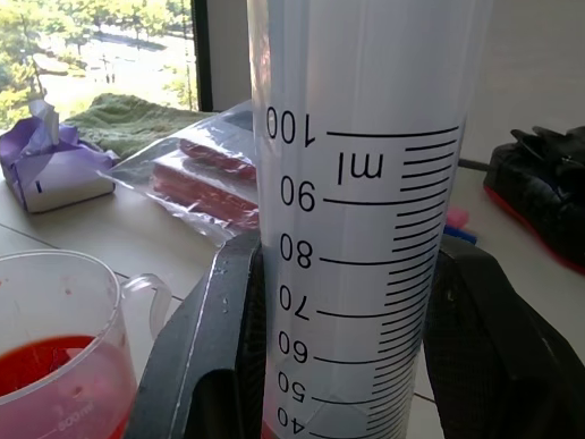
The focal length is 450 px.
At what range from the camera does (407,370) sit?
3.39 inches

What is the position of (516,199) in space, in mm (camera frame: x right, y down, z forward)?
(224, -21, 460)

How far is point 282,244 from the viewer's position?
75 mm

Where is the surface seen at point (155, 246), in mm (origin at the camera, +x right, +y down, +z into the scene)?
(-131, 26, 425)

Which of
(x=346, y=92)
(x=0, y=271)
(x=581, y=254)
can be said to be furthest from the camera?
(x=581, y=254)

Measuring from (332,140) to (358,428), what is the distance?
0.057 metres

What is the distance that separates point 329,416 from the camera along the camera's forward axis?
85 millimetres

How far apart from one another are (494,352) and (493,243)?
1.339ft

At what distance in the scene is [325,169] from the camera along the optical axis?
65mm

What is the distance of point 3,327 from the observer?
222 mm

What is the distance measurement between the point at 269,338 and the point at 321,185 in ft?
0.114

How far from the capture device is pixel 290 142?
0.216ft

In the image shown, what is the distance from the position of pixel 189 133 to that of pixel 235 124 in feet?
0.176

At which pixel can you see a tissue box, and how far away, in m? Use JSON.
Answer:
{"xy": [48, 163], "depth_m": 0.459}

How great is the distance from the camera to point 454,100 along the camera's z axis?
6.4cm

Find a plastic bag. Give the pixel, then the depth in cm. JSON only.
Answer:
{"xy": [201, 175], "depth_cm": 44.1}

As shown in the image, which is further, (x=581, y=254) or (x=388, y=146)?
(x=581, y=254)

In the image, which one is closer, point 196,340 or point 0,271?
point 196,340

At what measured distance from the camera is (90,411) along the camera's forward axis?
178mm
